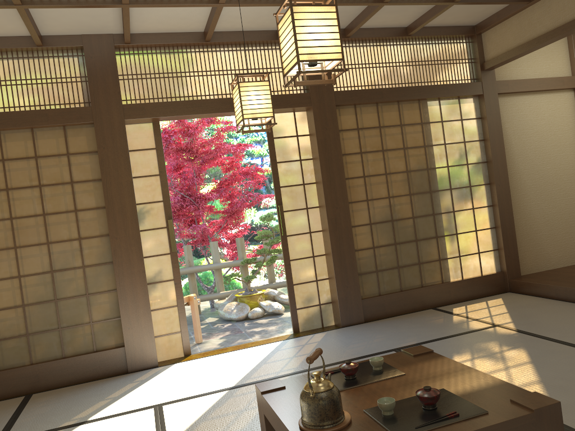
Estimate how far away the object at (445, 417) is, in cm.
193.1
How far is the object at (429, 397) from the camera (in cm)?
205.6
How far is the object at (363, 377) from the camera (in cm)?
256.6
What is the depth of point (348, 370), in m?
2.484
